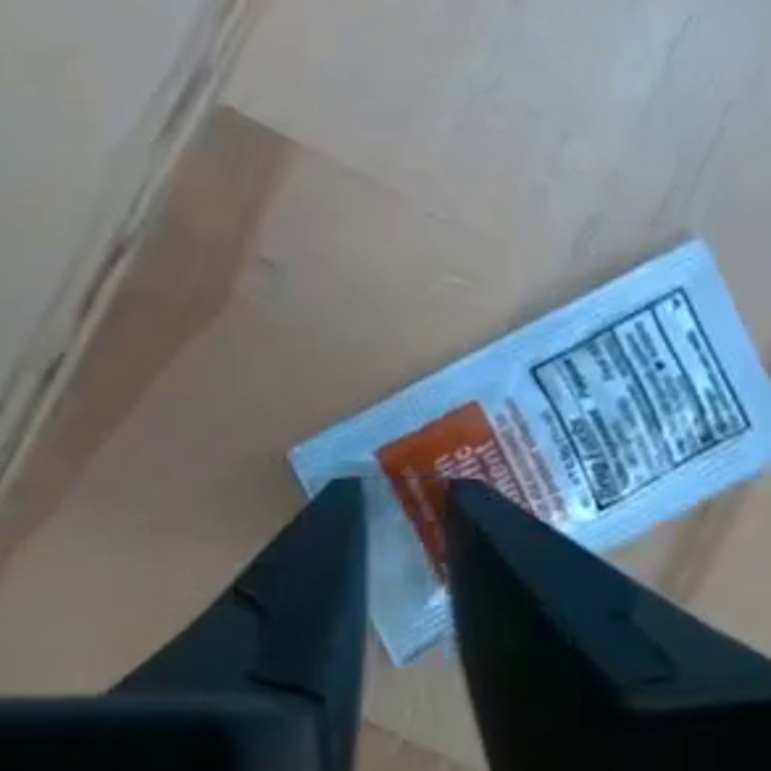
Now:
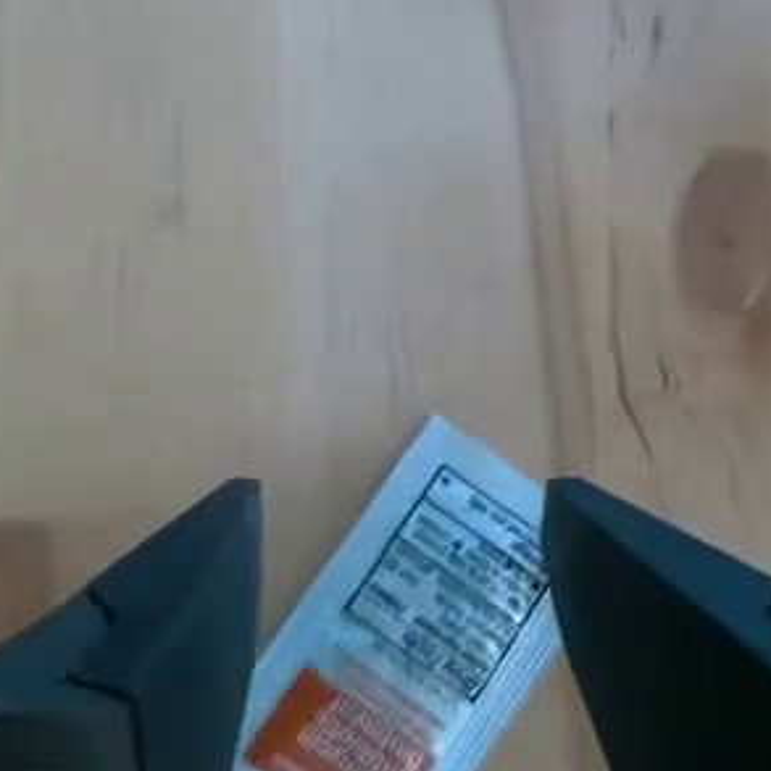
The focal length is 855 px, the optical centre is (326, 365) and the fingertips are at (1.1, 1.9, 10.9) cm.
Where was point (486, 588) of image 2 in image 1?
[665, 418]
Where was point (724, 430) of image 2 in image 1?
out of view
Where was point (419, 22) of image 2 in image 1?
out of view
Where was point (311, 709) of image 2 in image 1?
[459, 442]
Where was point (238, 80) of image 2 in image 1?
out of view
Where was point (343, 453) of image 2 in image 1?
[592, 236]
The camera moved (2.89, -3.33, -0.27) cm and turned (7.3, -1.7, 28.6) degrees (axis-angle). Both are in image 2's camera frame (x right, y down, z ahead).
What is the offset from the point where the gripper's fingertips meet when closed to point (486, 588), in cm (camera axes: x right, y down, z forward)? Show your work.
Match in image 1: (665, 418)
Lens distortion: small
With the camera's turn undone = (665, 418) rotated by (-7.3, 1.7, -28.6) degrees = (705, 346)
Disparity in y = 346 - 588 = -242 px
Pixels from centre = 346 - 365 = -19 px
Depth = (focal length × move down - pixels from centre × move ahead) / disparity = (855 × (-3.33) - (-19) × (-0.27)) / (-242) = (-2847.15 - 5.13) / (-242) = -2852.28 / (-242) = 11.8 cm
Right of the camera = (x - centre x) × depth / focal length = (486 - 326) × 11.8 / 855 = 2.2 cm
Down from the camera = (y - centre y) × depth / focal length = (588 - 365) × 11.8 / 855 = 3.1 cm
Offset = (right, down, depth) - fingertips = (2.2, 3.1, 11.8) - (1.1, 1.9, 10.9) = (1.1, 1.2, 0.9) cm
Between the fingers? maybe
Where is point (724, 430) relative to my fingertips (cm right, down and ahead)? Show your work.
Match in image 1: out of view, so can't triangulate
Depth by eye ≈ 12.2 cm
Right of the camera = (x - centre x) × depth / focal length = (724 - 326) × 12.2 / 855 = 5.7 cm
Down from the camera = (y - centre y) × depth / focal length = (430 - 365) × 12.2 / 855 = 0.9 cm
Offset = (right, down, depth) - fingertips = (5.7, 0.9, 12.2) - (1.1, 1.9, 10.9) = (4.6, -1.0, 1.3) cm
Between the fingers? no
